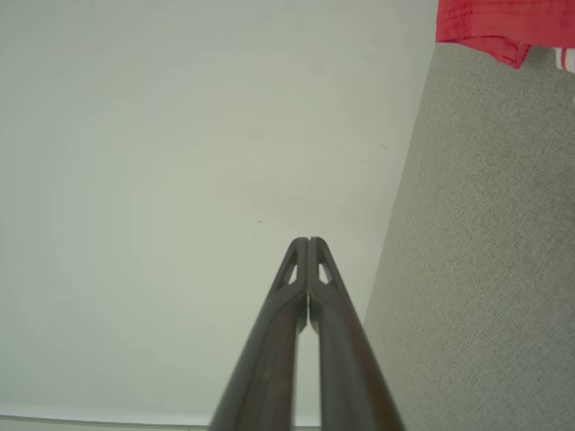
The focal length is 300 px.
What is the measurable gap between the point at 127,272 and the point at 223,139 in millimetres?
353

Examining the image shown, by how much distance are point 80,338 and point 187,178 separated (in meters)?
0.495

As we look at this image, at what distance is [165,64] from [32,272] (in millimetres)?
511

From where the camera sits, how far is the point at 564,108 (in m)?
0.141

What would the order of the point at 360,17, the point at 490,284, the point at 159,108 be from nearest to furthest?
1. the point at 490,284
2. the point at 360,17
3. the point at 159,108

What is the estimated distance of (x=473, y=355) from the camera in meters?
0.213

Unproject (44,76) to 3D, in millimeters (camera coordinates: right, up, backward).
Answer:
(-372, 213, -472)

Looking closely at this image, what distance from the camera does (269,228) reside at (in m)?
0.597

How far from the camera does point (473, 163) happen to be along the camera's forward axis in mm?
228

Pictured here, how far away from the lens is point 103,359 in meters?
0.756

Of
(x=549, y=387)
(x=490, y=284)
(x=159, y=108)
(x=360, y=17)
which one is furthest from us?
(x=159, y=108)

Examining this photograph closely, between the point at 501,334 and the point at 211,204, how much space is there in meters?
0.493

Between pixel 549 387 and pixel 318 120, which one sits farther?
pixel 318 120

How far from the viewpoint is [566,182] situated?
0.138 metres

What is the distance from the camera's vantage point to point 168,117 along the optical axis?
499 mm

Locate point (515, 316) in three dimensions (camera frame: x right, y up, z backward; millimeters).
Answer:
(144, -65, -171)

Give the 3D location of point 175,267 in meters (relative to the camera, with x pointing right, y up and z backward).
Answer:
(-0.230, -0.108, -0.635)

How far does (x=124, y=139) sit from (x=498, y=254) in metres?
0.552

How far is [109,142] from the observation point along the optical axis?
0.518 m

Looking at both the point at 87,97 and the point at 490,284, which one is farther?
the point at 87,97

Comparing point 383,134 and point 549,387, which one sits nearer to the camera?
point 549,387

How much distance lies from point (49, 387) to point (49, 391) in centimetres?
1.5

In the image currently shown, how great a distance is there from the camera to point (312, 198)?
1.865ft
